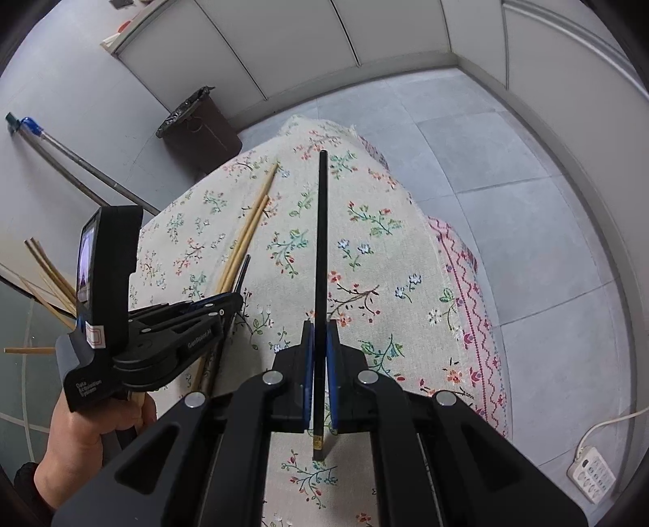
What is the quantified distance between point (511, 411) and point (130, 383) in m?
0.503

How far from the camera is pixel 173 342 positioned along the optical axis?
0.380 feet

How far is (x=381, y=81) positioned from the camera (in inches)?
30.28

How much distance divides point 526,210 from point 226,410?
23.90 inches

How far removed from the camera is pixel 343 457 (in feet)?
0.470

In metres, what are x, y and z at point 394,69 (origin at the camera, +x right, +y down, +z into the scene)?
(0.299, -0.800, 0.736)

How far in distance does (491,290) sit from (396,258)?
12.73 inches

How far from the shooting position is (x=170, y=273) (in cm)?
29.5

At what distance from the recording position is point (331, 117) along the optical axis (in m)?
0.763

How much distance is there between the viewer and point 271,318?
0.690ft

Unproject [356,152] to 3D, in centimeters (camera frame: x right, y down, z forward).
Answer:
(4.1, -13.0, 25.7)

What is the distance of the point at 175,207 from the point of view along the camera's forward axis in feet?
1.136

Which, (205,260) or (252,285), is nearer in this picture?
(252,285)

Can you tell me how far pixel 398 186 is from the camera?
8.86 inches

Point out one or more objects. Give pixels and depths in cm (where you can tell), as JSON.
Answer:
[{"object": "dark waste bin", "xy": [199, 126], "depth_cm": 69.9}, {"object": "power strip", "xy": [594, 474]}]

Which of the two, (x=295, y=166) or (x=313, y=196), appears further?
(x=295, y=166)

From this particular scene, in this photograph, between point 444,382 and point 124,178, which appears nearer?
point 444,382

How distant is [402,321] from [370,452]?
100 millimetres
